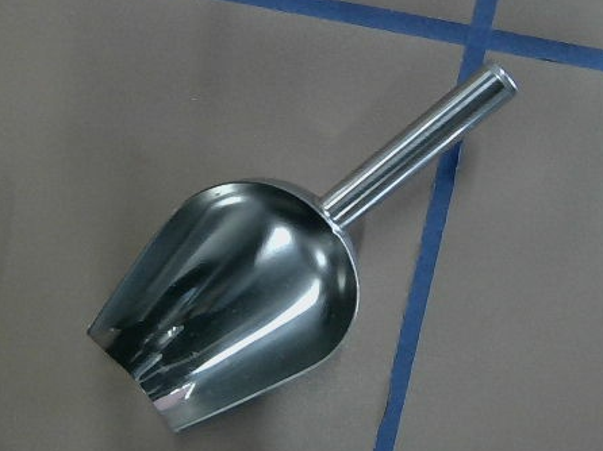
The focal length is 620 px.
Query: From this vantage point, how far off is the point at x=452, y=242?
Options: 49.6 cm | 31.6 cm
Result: 31.6 cm
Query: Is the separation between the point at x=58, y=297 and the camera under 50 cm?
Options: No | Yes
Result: Yes
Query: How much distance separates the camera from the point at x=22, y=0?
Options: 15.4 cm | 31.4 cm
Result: 31.4 cm
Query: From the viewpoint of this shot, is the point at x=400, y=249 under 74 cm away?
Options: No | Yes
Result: Yes
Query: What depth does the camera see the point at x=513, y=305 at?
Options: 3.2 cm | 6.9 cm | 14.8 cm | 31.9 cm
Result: 31.9 cm
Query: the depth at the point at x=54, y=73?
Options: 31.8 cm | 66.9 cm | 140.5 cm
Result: 31.8 cm
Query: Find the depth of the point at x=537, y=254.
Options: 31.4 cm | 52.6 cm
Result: 31.4 cm
